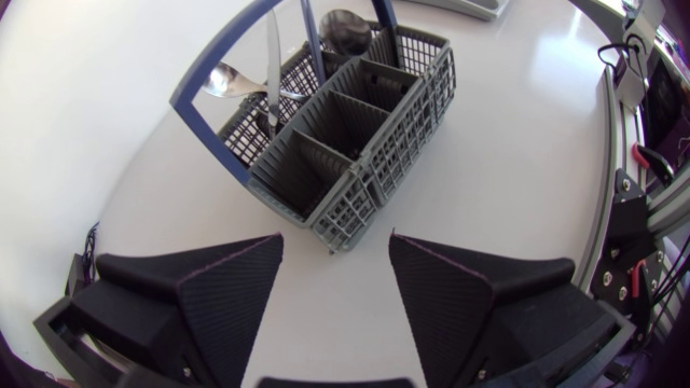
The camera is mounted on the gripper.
Q1. Quick one: the spot @ [273, 54] or the spot at pixel [428, 33], which is farther out from the camera?
A1. The spot at pixel [428, 33].

Q2. What depth does the camera see the spoon @ [221, 79] at?
A2. Approximately 0.211 meters.

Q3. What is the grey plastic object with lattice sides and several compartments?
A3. A cutlery basket

Q4. What's the camera depth reading for the spot @ [311, 31]?
A4. Approximately 0.236 meters.

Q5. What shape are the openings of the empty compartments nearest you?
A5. Roughly rectangular

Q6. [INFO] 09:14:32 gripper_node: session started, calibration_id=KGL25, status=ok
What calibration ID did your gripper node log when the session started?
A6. The logged calibration ID was KGL25.

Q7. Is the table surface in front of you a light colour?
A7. Yes, the table surface is a light, whitish colour.

